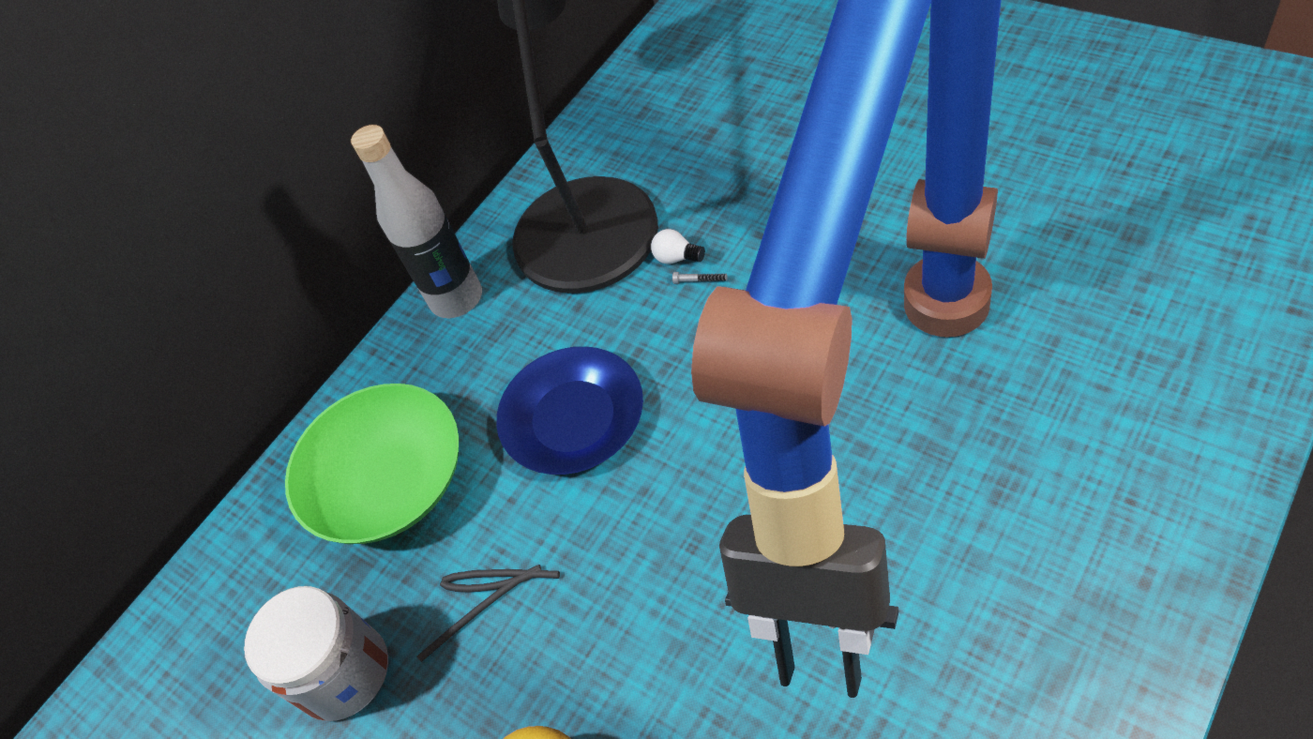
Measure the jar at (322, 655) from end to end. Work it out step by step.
True size ≈ 11.9 cm
Opposite edges: (257, 612), (377, 692)
Size in the image = √((377 − 257)² + (692 − 612)²) = 144 px
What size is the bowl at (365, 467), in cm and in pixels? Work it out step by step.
True size ≈ 16.8 cm
Opposite edges: (289, 506), (455, 423)
Size in the image = √((455 − 289)² + (506 − 423)²) = 186 px
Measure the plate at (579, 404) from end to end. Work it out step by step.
True size ≈ 14.2 cm
Opposite edges: (501, 444), (636, 376)
Size in the image = √((636 − 501)² + (444 − 376)²) = 151 px
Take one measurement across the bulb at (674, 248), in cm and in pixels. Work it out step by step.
True size ≈ 5.4 cm
Opposite edges: (653, 238), (700, 262)
Size in the image = √((700 − 653)² + (262 − 238)²) = 53 px
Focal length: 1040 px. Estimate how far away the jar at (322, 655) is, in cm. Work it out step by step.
Depth = focal length × true size ÷ size in the image = 1040 × 11.9 ÷ 144 = 85.9 cm
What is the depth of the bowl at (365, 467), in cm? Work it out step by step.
Depth = focal length × true size ÷ size in the image = 1040 × 16.8 ÷ 186 = 93.9 cm
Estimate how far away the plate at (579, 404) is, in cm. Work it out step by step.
Depth = focal length × true size ÷ size in the image = 1040 × 14.2 ÷ 151 = 97.8 cm
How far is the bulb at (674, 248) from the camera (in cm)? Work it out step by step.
Depth = focal length × true size ÷ size in the image = 1040 × 5.4 ÷ 53 = 106.0 cm
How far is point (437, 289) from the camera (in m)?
1.065
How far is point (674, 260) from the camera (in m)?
1.072
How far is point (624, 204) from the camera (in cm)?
112.6
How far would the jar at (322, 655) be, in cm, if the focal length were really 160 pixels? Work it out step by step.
Depth = focal length × true size ÷ size in the image = 160 × 11.9 ÷ 144 = 13.2 cm
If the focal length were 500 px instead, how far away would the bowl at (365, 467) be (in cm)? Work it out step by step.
Depth = focal length × true size ÷ size in the image = 500 × 16.8 ÷ 186 = 45.2 cm
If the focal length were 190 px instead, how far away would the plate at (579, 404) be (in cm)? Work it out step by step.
Depth = focal length × true size ÷ size in the image = 190 × 14.2 ÷ 151 = 17.9 cm
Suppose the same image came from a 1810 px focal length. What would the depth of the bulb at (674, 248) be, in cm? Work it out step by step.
Depth = focal length × true size ÷ size in the image = 1810 × 5.4 ÷ 53 = 184.4 cm
